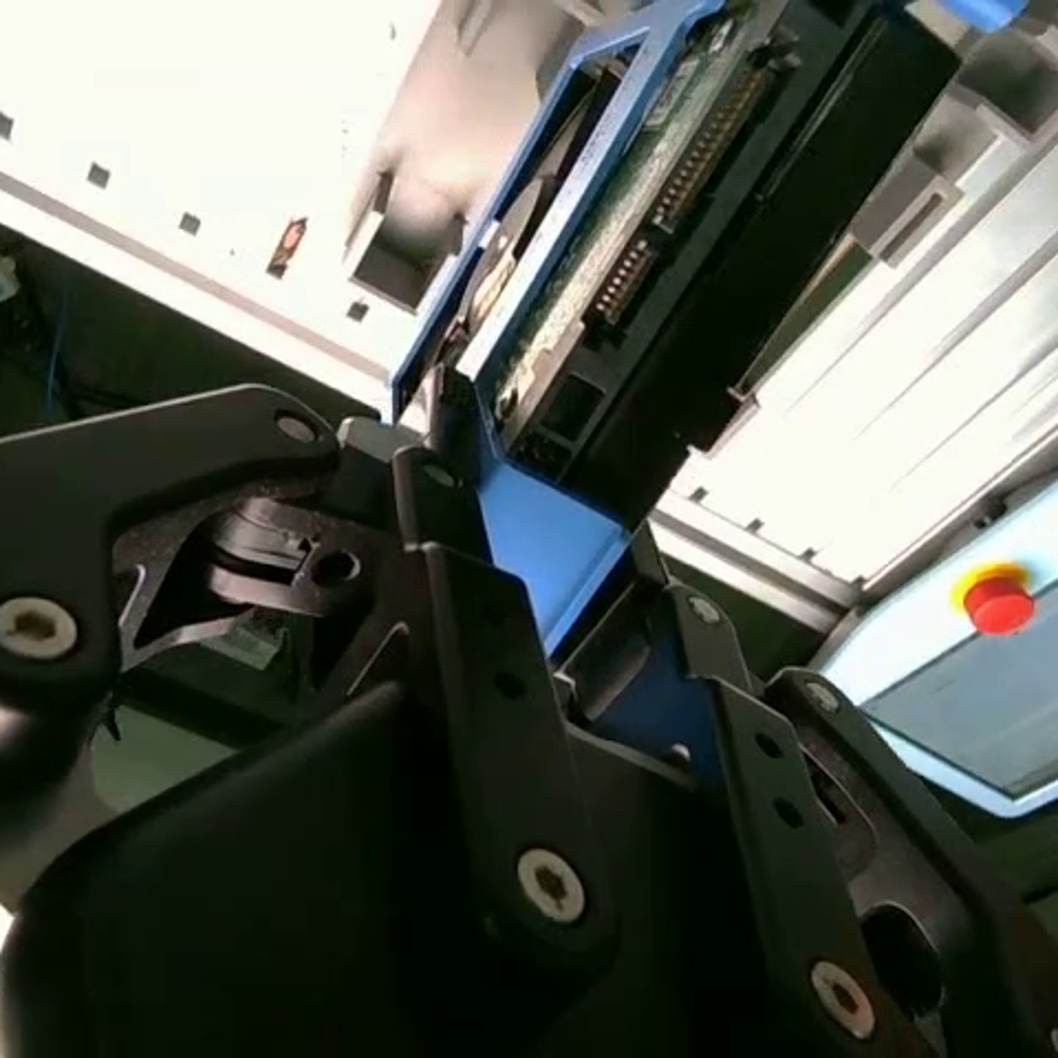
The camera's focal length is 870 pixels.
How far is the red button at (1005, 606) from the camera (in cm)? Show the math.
True size ≈ 3.3 cm
Endpoints: (964, 606), (1034, 606)
Apparent size = 1034 − 964 = 70 px
Distance = focal length × true size / apparent size = 870 × 3.3 / 70 = 41.0 cm
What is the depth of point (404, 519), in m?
0.106
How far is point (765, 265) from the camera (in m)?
0.120
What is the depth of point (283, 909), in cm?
6.2
